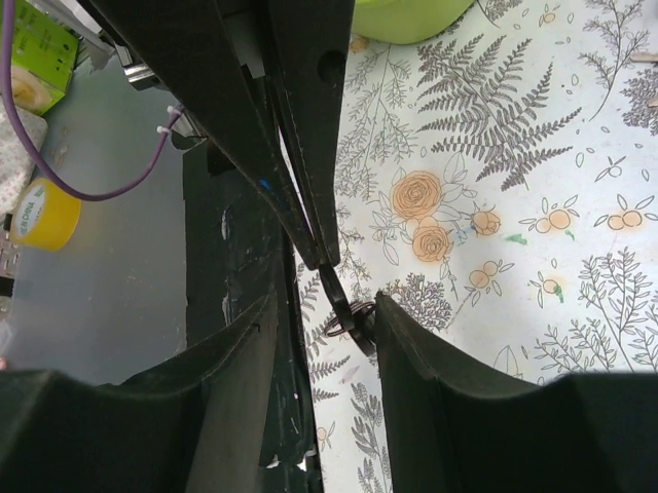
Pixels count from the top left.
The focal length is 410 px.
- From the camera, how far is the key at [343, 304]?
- ~143 millimetres
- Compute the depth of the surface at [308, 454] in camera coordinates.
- ~293 millimetres
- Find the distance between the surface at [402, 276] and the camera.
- ~292 millimetres
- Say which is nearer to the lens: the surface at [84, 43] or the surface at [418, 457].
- the surface at [418, 457]
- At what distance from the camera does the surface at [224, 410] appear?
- ~76 millimetres
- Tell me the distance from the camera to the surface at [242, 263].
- ~377 millimetres
